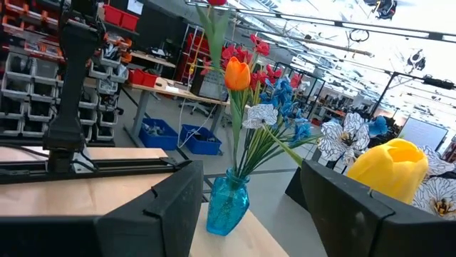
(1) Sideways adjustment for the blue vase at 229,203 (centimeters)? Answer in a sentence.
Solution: The lateral offset of the blue vase at 229,203 from the gripper fingertips is 1.1 cm to the left.
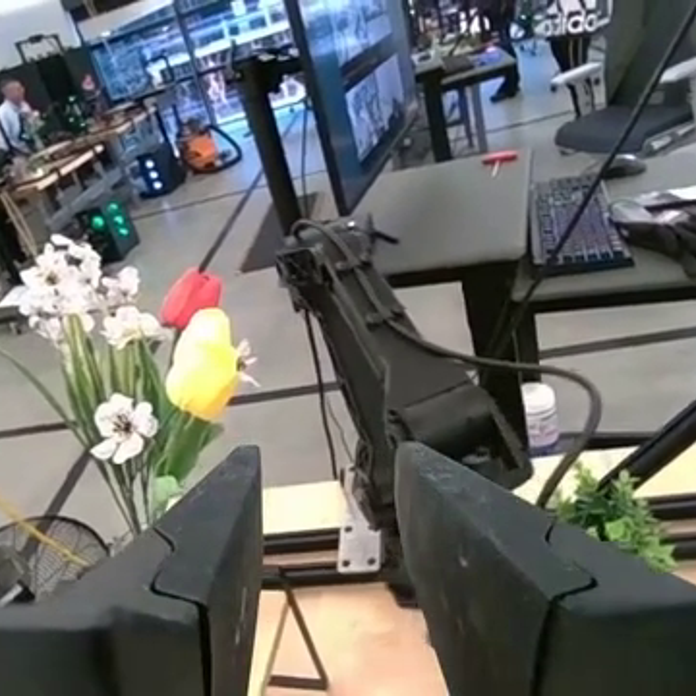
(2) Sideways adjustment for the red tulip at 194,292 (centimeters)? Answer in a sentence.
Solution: The lateral offset of the red tulip at 194,292 from the gripper fingertips is 5.9 cm to the left.
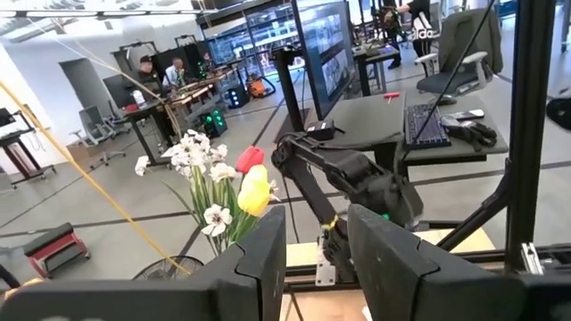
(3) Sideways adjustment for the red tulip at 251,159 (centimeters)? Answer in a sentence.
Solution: The lateral offset of the red tulip at 251,159 from the gripper fingertips is 6.6 cm to the left.
